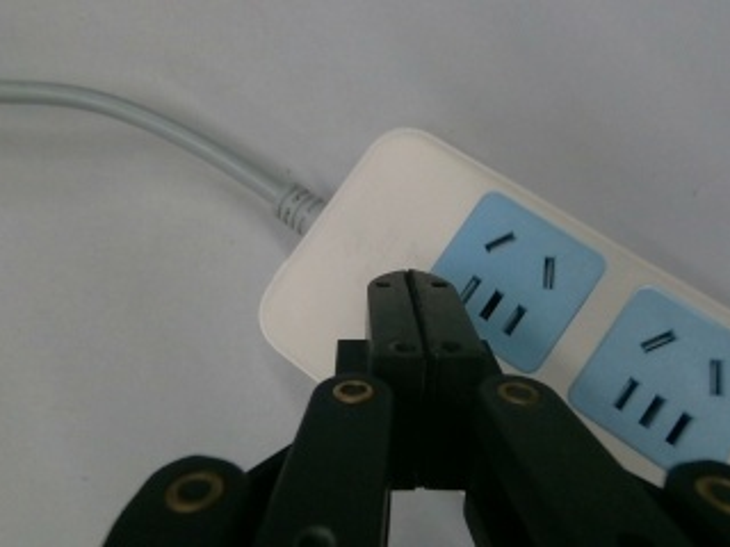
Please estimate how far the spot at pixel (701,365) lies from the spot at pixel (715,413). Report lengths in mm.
10 millimeters

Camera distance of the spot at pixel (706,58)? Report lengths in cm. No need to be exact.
15 centimeters

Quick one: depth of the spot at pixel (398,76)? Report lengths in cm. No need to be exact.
17 centimeters

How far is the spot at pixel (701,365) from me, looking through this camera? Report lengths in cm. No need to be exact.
11 centimeters

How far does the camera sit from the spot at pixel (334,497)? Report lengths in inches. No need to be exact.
2 inches

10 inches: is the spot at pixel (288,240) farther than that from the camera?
no

